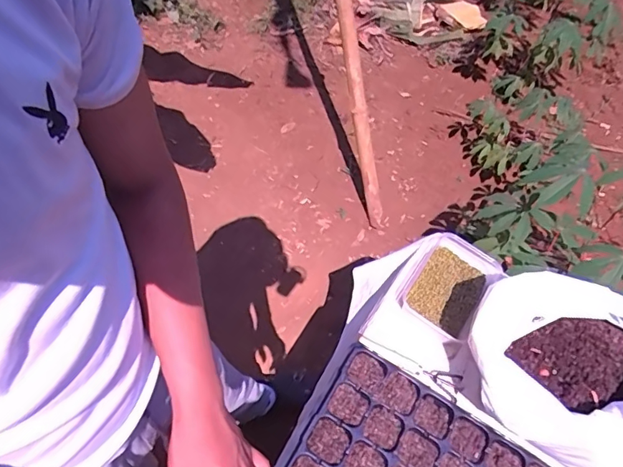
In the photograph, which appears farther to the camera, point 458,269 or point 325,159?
point 325,159

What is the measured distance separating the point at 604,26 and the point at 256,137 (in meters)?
1.702

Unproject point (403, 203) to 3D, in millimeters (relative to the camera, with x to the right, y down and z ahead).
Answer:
(373, -123, 1922)

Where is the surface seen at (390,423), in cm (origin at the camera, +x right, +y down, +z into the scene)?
(10.2, 24.6, 61.2)

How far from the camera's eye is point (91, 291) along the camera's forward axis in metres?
0.344

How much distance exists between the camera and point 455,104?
2291mm

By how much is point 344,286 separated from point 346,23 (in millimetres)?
865

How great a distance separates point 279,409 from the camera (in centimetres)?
129.4

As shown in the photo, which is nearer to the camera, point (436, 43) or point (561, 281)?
point (561, 281)

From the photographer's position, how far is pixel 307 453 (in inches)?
22.80

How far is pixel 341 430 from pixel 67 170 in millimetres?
471

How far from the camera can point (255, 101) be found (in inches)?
88.53

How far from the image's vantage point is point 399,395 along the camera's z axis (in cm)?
63.4

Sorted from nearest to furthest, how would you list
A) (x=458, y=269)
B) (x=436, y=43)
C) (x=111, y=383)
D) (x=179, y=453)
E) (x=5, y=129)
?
(x=5, y=129) → (x=111, y=383) → (x=179, y=453) → (x=458, y=269) → (x=436, y=43)

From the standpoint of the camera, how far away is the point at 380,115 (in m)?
2.251

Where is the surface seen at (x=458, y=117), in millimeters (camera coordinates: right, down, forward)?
(682, -540, 2200)

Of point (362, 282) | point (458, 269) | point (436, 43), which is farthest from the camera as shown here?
point (436, 43)

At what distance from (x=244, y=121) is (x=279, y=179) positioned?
1.267 feet

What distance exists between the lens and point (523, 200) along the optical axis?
4.051 feet

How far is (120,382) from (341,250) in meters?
1.333

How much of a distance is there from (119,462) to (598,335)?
0.615 m

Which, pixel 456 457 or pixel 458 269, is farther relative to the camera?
pixel 458 269

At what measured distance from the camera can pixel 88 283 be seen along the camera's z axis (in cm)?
33.6
